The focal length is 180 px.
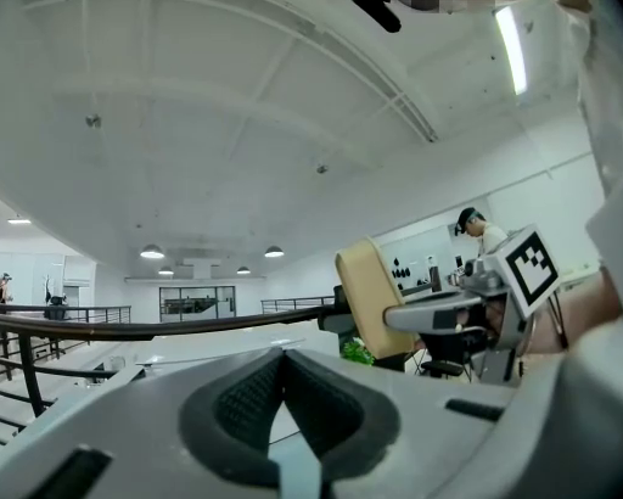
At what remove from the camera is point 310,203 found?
16.854 ft

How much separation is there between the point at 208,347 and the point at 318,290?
537.9 centimetres

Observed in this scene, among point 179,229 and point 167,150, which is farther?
point 179,229

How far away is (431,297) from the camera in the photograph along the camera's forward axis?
0.219 m

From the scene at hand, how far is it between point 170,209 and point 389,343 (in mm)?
5204

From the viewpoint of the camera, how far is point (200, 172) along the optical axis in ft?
9.963

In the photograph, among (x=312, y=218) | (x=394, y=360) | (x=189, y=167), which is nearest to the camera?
(x=394, y=360)

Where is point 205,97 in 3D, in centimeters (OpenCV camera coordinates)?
(-128.3, -197.5, 172.8)

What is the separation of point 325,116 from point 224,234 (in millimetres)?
4679

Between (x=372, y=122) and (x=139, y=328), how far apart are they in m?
3.731

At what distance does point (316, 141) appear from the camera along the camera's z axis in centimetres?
290.4

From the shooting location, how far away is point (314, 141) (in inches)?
117.81

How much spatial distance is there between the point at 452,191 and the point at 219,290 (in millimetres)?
6918

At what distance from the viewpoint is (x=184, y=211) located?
3998mm

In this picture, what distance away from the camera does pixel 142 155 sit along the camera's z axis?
85.02 inches

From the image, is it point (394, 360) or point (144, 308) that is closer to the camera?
point (394, 360)

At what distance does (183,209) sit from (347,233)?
13.816ft

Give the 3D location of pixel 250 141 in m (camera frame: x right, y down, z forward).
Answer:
(-0.985, -1.830, 2.733)

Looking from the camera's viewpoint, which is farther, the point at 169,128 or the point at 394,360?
the point at 169,128

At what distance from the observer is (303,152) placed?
322.0cm

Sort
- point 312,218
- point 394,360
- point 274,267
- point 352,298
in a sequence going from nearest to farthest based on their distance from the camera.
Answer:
point 352,298
point 394,360
point 312,218
point 274,267

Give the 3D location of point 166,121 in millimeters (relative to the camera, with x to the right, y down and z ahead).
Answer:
(-2008, -1902, 1843)

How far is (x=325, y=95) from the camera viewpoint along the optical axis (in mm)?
2170
